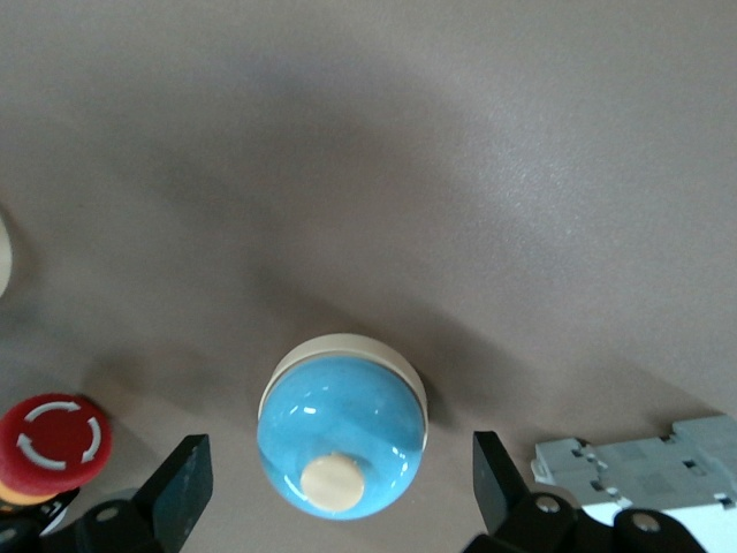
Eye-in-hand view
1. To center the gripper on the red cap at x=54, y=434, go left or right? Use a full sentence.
To bring the tool in line with the red cap at x=54, y=434, nudge it left.
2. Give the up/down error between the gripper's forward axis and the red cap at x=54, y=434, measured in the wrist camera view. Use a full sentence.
In the eye-in-hand camera, the up/down gap between the gripper's aim and the red cap at x=54, y=434 is 0.3 cm up.
